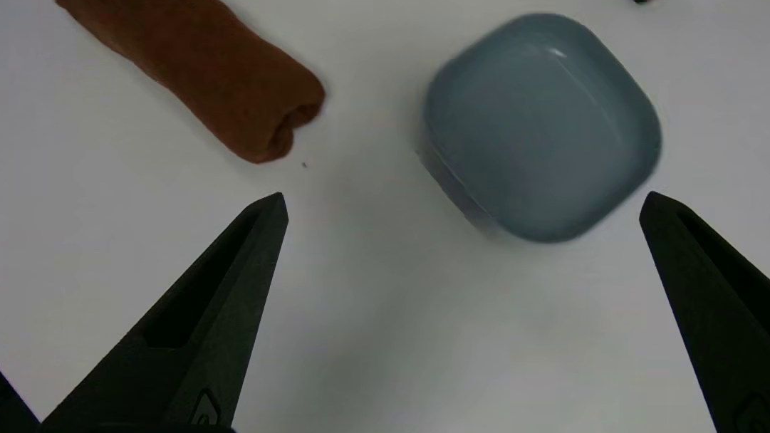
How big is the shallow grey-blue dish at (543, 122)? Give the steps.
Real size ≈ 13.6 cm
Edges: (473, 45), (609, 212)
Apparent size = sqrt((609 - 473)^2 + (212 - 45)^2) = 215 px
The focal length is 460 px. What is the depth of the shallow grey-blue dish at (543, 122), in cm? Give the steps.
Distance = focal length * real size / apparent size = 460 * 13.6 / 215 = 29.1 cm
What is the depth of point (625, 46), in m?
0.331
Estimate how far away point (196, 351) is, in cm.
7.1
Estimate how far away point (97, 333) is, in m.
0.255
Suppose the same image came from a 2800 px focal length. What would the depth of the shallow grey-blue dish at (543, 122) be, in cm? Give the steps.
Distance = focal length * real size / apparent size = 2800 * 13.6 / 215 = 177.1 cm
